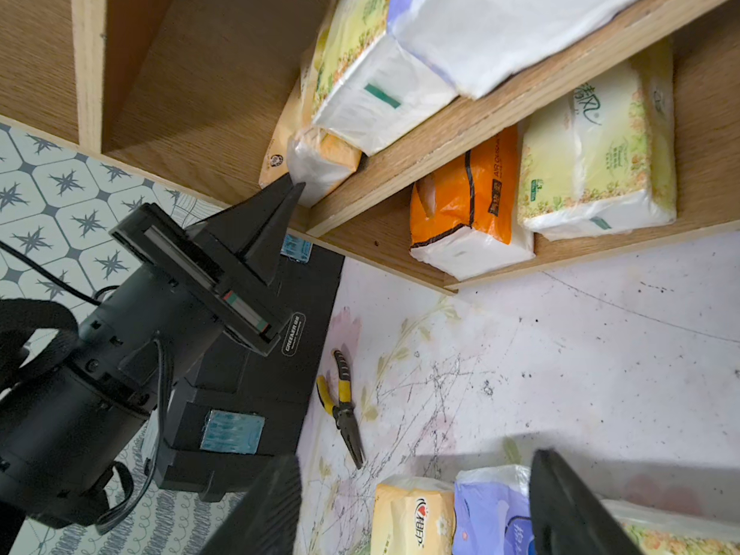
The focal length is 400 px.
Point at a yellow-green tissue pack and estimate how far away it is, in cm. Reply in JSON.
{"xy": [598, 158], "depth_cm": 25.2}
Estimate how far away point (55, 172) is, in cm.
71.9
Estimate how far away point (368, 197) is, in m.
0.259
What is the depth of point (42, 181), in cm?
70.2
